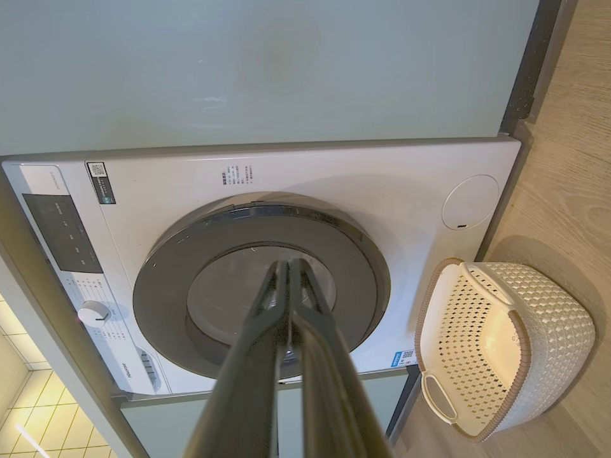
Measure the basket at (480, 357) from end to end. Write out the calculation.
Physical size ≈ 32.3 cm
Edge pixels: (439, 417), (541, 272)
Size in the image = √((541 − 439)² + (417 − 272)²) = 177 px
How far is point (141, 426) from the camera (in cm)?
82.3
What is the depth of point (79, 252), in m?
0.513
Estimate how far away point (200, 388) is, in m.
0.767
